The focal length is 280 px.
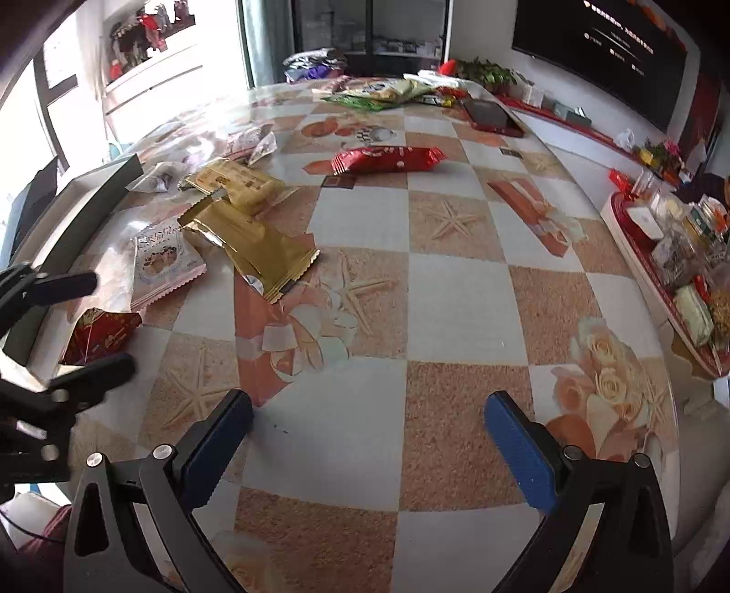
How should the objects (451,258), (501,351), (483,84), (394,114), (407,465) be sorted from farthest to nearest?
(483,84) → (394,114) → (451,258) → (501,351) → (407,465)

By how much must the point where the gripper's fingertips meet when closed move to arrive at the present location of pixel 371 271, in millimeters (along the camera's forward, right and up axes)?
(14, 1, 57)

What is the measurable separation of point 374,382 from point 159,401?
0.10 meters

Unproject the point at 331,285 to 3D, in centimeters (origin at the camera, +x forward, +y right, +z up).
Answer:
(13.8, -1.8, 1.3)

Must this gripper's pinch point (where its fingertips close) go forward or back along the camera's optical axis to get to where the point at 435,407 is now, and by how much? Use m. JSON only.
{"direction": "back", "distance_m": 0.024}

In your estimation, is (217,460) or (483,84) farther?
(483,84)

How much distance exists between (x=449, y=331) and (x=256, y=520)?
11.5cm

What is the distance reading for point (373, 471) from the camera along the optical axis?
92 millimetres

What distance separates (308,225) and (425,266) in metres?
0.07

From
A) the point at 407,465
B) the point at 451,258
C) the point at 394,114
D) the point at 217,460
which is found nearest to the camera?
the point at 217,460

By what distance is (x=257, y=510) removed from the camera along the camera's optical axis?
81 millimetres

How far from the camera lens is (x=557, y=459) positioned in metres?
0.06

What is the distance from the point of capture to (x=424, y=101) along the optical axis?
1.049 feet

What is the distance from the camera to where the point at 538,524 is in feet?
0.24

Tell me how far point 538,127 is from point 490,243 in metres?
1.97

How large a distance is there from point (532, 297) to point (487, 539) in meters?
0.12

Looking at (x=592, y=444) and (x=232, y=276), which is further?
(x=232, y=276)

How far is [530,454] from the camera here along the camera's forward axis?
0.07 metres

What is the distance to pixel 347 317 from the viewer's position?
0.421 feet

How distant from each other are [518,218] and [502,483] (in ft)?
0.54

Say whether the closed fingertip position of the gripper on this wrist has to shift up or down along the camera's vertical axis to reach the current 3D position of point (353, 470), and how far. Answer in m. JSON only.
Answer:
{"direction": "down", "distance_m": 0.022}

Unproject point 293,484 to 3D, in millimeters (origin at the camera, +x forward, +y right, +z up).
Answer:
(88, -28, -65)

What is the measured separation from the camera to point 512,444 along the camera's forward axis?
0.08 m

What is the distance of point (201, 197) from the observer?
0.19m

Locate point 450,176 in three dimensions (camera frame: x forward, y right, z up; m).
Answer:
(0.197, 0.065, 0.106)

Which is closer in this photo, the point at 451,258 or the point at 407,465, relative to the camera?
the point at 407,465

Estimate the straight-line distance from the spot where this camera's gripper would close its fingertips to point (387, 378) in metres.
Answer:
0.02
